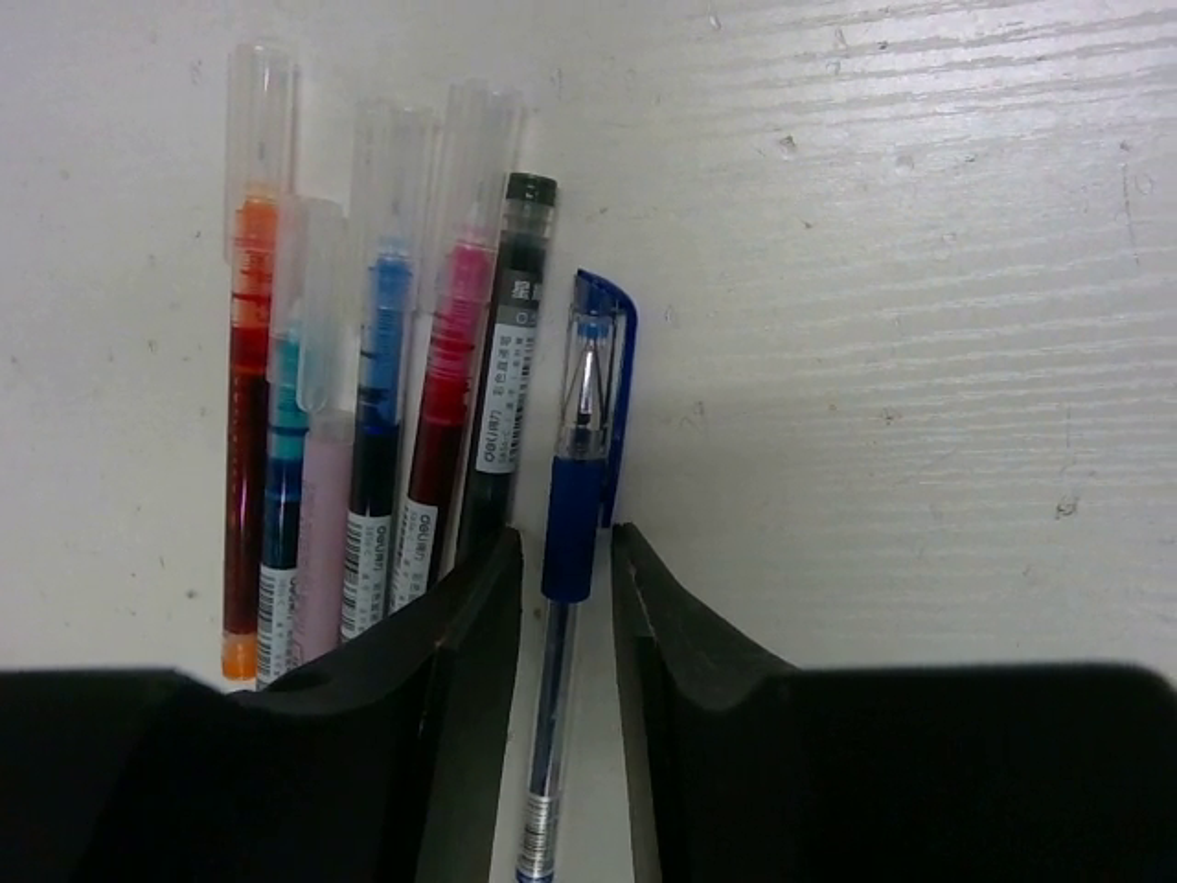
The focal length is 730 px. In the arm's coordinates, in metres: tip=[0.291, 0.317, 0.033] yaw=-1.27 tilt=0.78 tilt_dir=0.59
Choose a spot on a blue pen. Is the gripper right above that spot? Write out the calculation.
Blue pen: at (602, 322)
Spot straight below the gripper: (566, 540)
Gap right in the image ≈ 0.009 m
Gap up in the image ≈ 0.043 m
Image right, in the arm's axes = (cos(yaw), sin(yaw)) = (cos(-1.27), sin(-1.27)) = (0.296, -0.955)
Image up, in the arm's axes = (-sin(yaw), cos(yaw)) = (0.955, 0.296)
Move = gap right × image right + gap up × image up = 0.009 × (0.296, -0.955) + 0.043 × (0.955, 0.296) = (0.044, 0.004) m
Goal = tip + move = (0.291, 0.317) + (0.044, 0.004) = (0.335, 0.321) m
Length of the move = √(0.044² + 0.004²) = 0.044 m
Lined up (within 0.02 m)? 0.044 ≥ 0.02, so no
